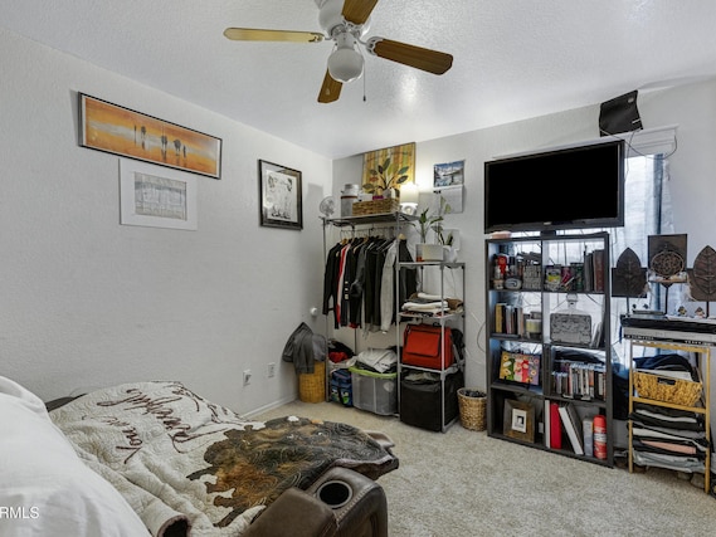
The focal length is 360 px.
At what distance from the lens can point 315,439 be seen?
139 centimetres

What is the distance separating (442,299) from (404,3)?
1939mm

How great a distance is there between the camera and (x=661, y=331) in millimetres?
2184

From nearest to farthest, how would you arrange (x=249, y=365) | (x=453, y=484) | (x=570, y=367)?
(x=453, y=484) → (x=570, y=367) → (x=249, y=365)

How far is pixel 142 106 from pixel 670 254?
351cm

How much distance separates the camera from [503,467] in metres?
2.35

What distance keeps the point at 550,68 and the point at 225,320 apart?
283 cm

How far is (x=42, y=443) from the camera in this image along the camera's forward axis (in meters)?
0.62

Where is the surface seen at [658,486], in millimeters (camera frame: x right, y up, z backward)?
(1739, -1260, -2132)

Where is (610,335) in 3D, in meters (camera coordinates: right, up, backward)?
(1.68, -0.44, -2.45)

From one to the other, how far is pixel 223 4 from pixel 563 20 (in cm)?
162

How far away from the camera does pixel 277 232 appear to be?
335 centimetres

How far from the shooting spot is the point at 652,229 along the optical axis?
2506 mm

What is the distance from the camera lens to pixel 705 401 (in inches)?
82.2

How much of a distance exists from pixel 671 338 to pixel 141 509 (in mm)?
2704

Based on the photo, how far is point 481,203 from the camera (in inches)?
124

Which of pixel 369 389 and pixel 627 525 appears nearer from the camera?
pixel 627 525

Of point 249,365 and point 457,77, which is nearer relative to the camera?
point 457,77

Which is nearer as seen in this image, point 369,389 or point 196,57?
point 196,57

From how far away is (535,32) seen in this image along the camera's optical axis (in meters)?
1.87

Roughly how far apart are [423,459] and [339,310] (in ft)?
4.76

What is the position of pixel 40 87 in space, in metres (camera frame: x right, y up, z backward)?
(-1.71, 0.98, -1.93)

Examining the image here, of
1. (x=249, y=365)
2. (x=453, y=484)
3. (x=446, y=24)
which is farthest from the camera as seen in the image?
(x=249, y=365)
